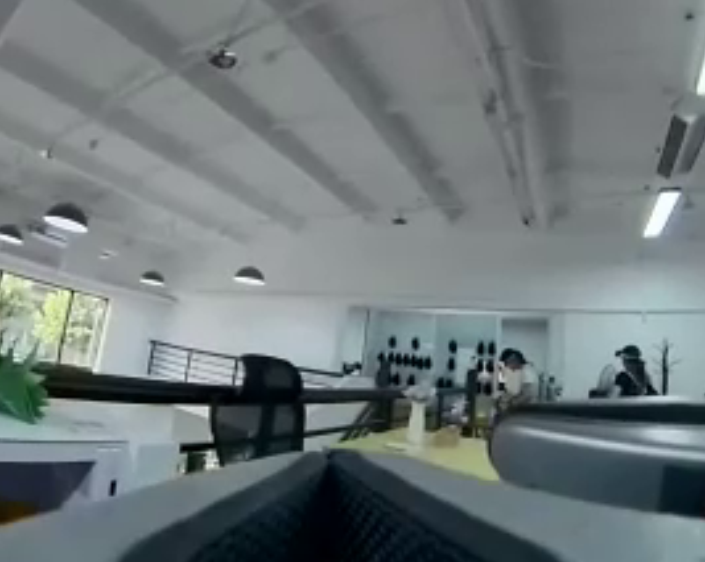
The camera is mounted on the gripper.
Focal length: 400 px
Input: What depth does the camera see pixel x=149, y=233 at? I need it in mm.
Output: 5742
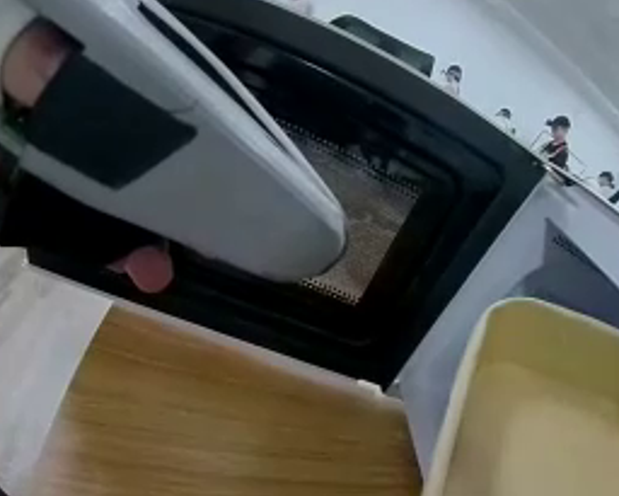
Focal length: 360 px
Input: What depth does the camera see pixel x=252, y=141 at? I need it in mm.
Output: 80
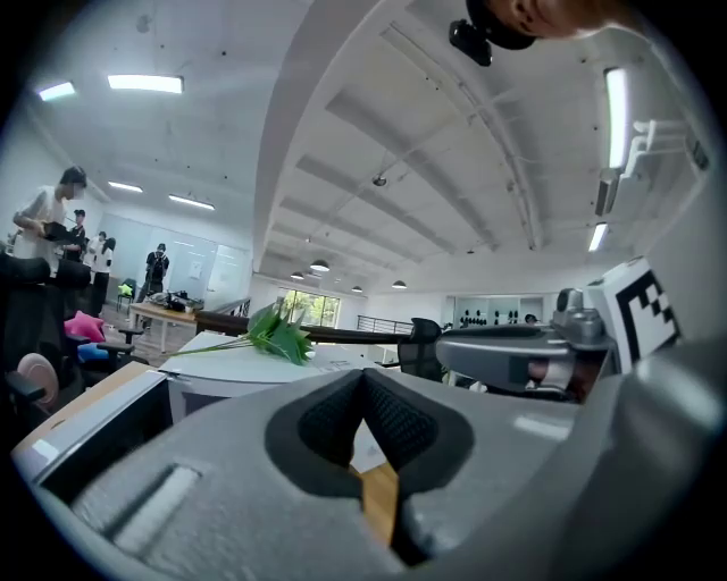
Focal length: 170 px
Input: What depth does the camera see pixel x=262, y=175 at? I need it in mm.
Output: 1186
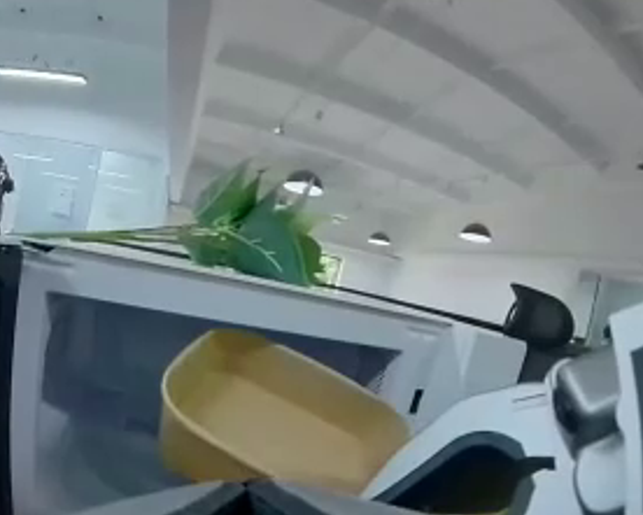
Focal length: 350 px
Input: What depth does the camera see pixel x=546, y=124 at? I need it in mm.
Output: 4061
